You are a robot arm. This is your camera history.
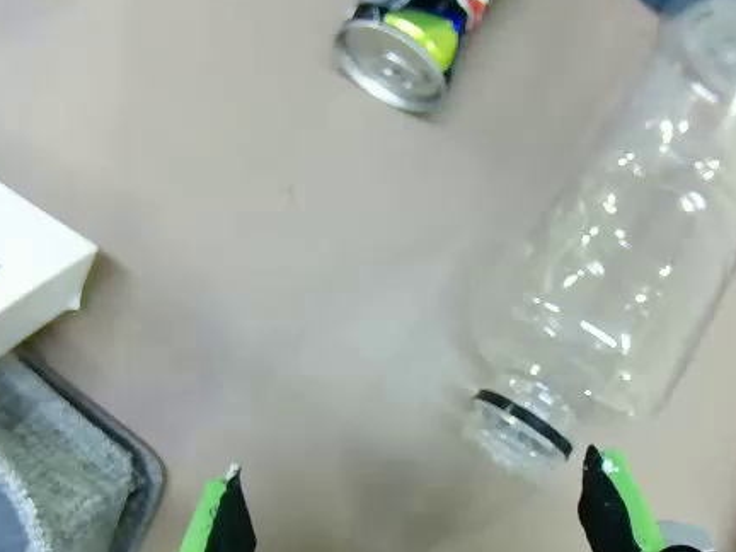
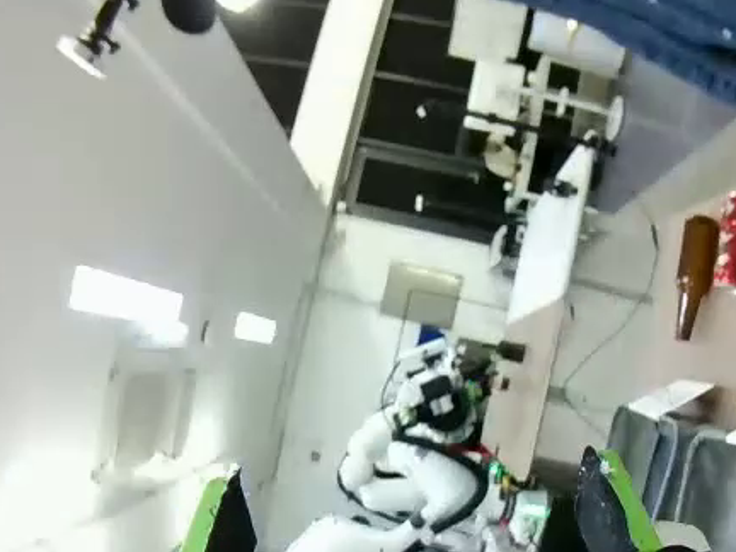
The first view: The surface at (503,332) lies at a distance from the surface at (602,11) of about 17 centimetres.
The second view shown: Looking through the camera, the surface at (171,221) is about 288 centimetres away.
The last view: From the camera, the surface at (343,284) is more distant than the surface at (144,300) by 225 centimetres.
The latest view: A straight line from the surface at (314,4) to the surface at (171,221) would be 251 centimetres long.
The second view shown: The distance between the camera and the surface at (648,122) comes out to 325 centimetres.
